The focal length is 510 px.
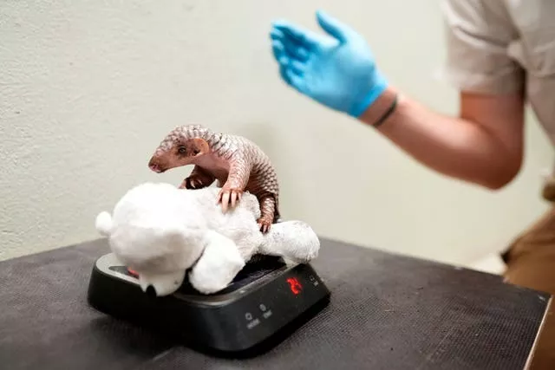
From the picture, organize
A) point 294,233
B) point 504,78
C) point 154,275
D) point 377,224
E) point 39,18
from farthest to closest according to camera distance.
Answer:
point 377,224
point 504,78
point 39,18
point 294,233
point 154,275

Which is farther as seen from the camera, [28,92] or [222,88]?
[222,88]

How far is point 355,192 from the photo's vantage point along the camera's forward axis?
1.06 m

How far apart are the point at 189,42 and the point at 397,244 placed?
27.4 inches

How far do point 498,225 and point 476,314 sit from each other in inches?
45.2

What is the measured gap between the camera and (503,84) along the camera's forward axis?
0.90m

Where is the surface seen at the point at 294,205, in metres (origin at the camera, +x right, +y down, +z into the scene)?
(0.03, 0.04, 0.92)

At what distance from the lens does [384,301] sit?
0.51m

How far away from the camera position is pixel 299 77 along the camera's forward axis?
846 mm

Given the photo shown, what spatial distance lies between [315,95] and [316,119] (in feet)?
0.39

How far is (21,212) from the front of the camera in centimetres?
61

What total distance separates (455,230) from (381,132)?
581 mm

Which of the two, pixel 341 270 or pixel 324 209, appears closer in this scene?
pixel 341 270

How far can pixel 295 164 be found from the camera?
0.92 m

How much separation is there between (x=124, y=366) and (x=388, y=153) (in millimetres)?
862

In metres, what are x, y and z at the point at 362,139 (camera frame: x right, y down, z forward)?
(0.18, -0.10, 1.06)

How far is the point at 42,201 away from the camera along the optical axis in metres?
0.63

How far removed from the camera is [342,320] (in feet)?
1.49

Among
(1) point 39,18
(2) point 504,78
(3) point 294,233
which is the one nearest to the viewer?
(3) point 294,233

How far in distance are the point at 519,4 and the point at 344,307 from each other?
23.4 inches

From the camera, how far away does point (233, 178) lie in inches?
16.4

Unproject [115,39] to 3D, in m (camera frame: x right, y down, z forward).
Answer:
(-0.21, -0.19, 0.66)

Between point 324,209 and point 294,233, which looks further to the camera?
point 324,209
